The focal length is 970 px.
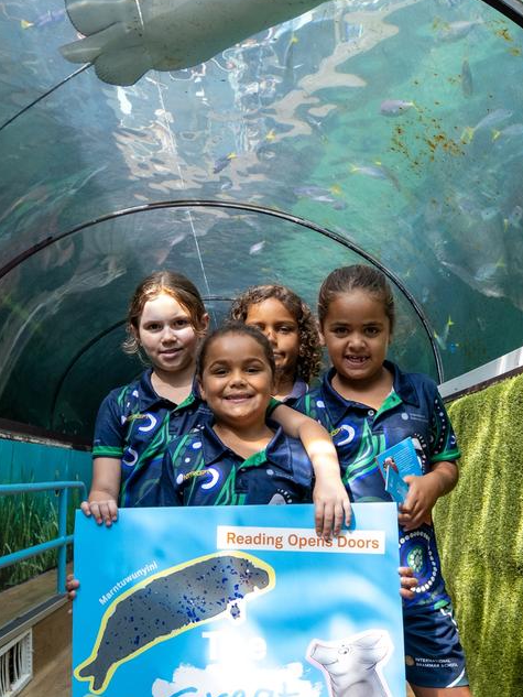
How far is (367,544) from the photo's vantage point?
196 centimetres

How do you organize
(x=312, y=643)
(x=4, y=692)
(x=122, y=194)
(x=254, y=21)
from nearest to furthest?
(x=312, y=643) < (x=4, y=692) < (x=254, y=21) < (x=122, y=194)

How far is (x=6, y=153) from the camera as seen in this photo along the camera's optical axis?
687 cm

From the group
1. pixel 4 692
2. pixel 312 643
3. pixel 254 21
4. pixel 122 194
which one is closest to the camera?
pixel 312 643

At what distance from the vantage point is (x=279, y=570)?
196 centimetres

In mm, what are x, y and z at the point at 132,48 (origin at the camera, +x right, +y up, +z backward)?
(-772, 1795, -5822)

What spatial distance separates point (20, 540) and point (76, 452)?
3.66 m

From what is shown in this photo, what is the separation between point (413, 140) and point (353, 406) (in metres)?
4.36

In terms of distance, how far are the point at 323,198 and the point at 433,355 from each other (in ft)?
6.57

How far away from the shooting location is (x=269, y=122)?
6817mm

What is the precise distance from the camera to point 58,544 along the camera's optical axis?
6.57 m

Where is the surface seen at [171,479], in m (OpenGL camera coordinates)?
(-0.21, -0.30, -2.25)

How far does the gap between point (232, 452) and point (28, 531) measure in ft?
20.1

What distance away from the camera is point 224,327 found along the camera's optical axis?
2205 mm

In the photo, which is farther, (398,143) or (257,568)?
(398,143)

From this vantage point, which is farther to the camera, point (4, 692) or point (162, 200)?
point (162, 200)

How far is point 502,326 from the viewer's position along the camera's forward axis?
6845 millimetres

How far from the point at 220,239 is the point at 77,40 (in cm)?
400

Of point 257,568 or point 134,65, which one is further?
point 134,65

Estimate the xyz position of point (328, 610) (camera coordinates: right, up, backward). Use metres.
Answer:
(0.14, -0.53, -1.94)

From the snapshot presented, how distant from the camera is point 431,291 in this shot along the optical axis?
27.5 feet

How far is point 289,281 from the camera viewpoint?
34.8 ft

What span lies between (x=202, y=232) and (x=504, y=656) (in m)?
6.38
